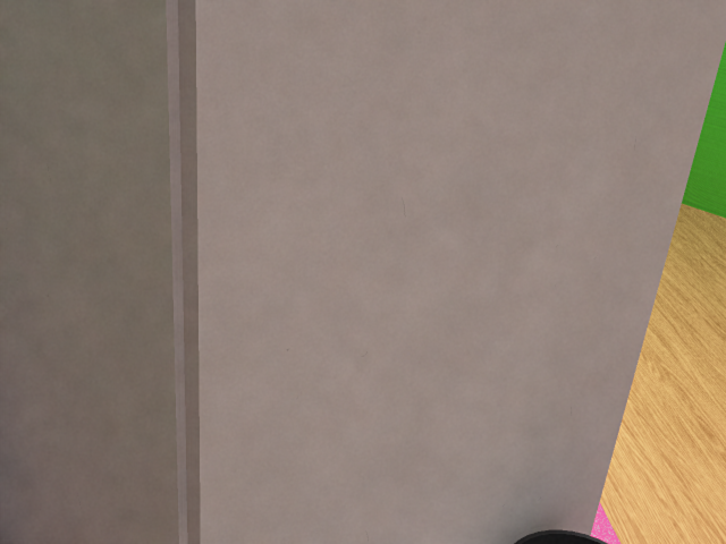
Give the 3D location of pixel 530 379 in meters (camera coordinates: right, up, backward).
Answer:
(0.085, -0.054, -0.417)

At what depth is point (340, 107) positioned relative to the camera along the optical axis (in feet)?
0.842

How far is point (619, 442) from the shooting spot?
2.110m

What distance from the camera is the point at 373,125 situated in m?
0.270

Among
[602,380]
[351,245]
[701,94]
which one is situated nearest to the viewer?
[351,245]

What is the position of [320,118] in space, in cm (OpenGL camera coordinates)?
(-1.3, 4.7, -25.3)

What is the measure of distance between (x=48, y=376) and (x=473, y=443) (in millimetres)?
201

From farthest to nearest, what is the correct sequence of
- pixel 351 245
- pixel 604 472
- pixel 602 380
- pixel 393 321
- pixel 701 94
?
pixel 604 472, pixel 602 380, pixel 701 94, pixel 393 321, pixel 351 245

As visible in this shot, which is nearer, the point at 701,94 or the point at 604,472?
the point at 701,94

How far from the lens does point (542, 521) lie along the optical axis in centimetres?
50.1

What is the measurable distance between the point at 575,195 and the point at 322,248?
153mm

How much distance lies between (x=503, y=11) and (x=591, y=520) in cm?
39.0

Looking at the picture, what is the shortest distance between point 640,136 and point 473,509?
0.681ft

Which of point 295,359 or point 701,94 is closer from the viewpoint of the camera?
point 295,359

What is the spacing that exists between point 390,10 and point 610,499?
6.087 ft

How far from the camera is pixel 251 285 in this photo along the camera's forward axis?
260mm

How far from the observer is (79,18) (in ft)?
0.825

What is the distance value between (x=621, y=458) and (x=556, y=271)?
1.811 metres

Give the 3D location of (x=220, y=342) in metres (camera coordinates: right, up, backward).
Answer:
(-0.045, -0.023, -0.260)

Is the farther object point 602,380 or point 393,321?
point 602,380

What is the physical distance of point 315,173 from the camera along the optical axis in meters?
0.260

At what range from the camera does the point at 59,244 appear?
12.23 inches

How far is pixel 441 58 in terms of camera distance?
0.918 feet
